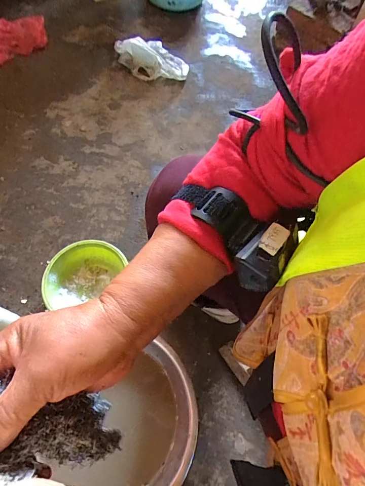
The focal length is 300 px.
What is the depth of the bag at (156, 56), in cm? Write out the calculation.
Edge pixels: (114, 50), (188, 65)
Real size ≈ 26.4 cm
Size in the image = √((188 - 114)² + (65 - 50)²) = 76 px
Distance from the camera = focal length × real size / size in the image = 300 × 26.4 / 76 = 104.2 cm
